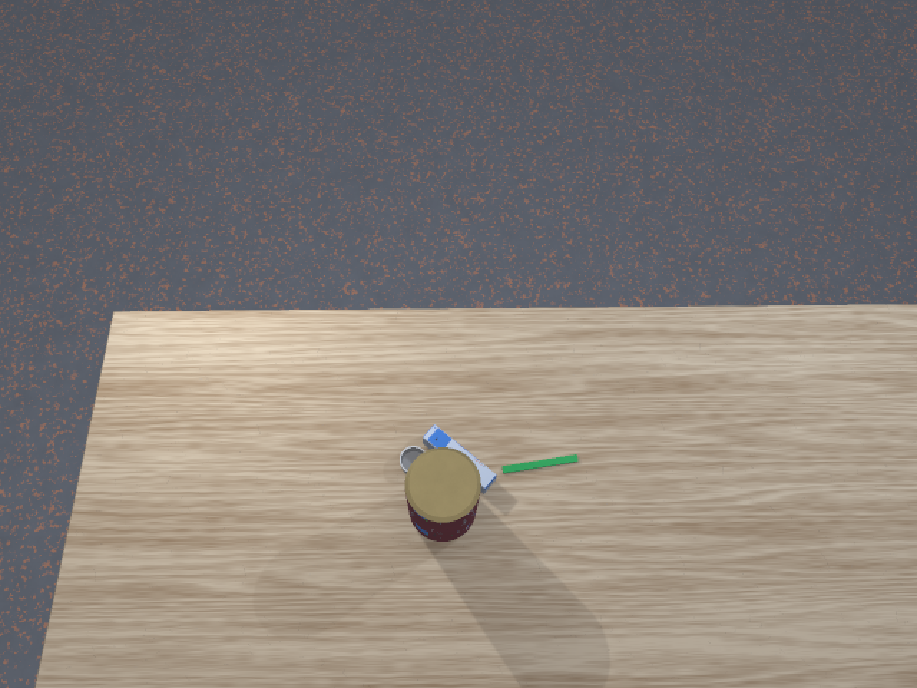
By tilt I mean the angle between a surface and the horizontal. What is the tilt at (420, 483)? Approx. 0 deg
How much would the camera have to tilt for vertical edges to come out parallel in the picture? Approx. 64 deg
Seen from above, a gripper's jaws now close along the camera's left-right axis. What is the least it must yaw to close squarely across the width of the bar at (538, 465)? Approx. 78 deg
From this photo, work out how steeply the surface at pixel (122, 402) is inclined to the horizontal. Approx. 0 deg
